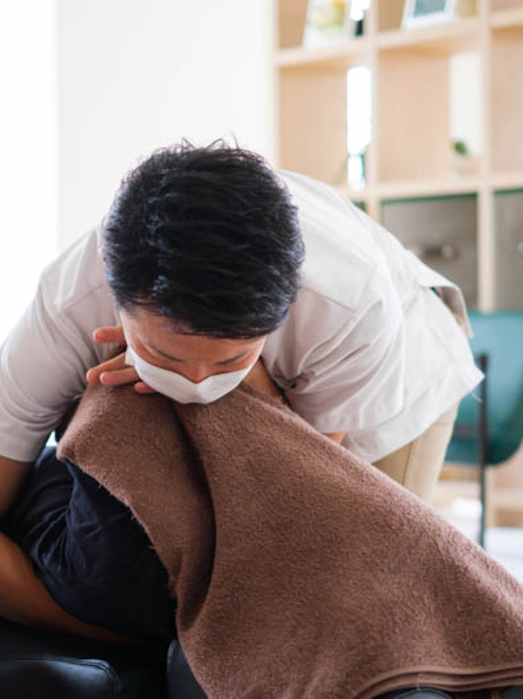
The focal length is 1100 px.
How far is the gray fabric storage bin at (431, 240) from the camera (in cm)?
293.9
